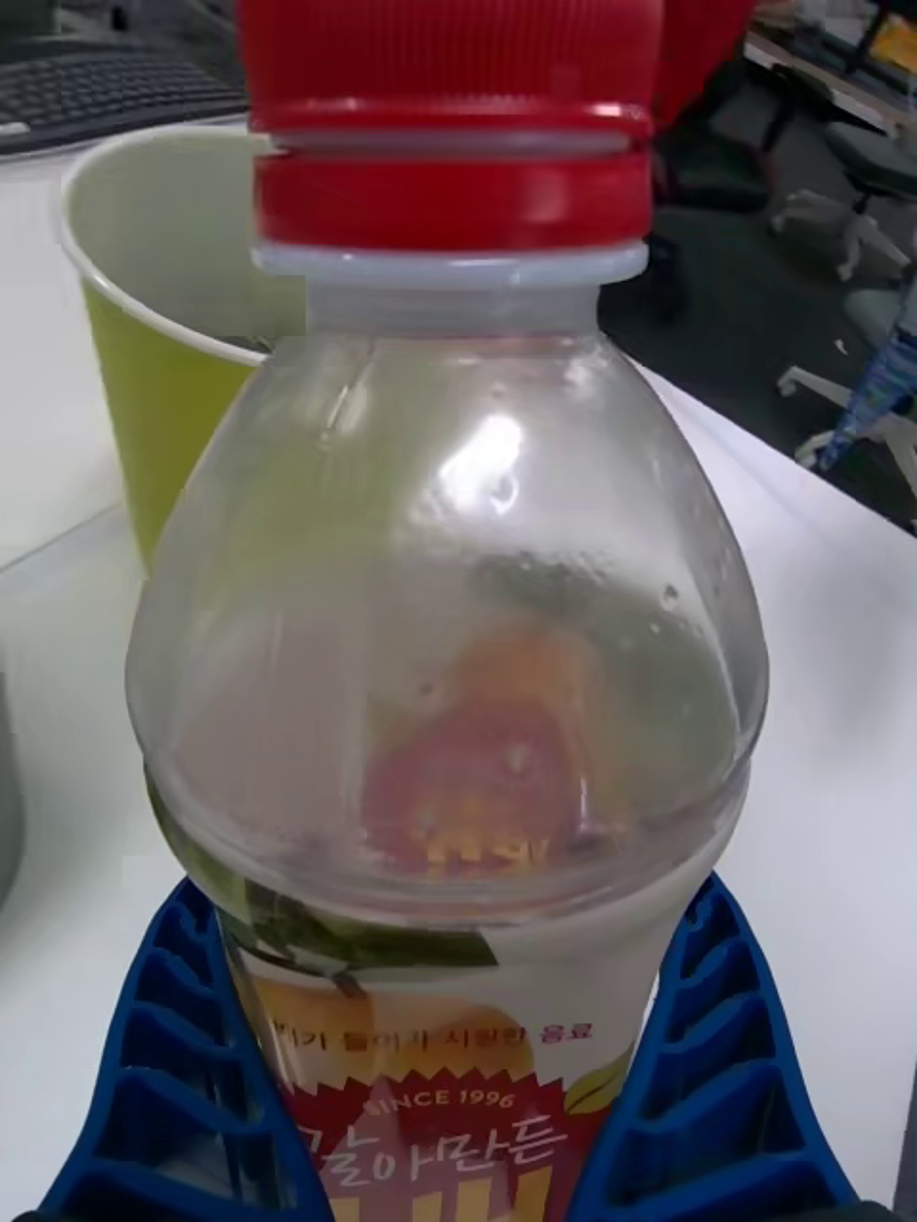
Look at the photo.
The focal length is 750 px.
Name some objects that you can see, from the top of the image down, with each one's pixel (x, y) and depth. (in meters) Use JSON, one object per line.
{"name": "black keyboard", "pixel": [56, 92], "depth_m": 0.779}
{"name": "office chair", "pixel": [872, 161], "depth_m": 3.135}
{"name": "office chair", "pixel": [698, 167], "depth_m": 2.233}
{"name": "green paper cup", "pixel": [157, 226], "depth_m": 0.385}

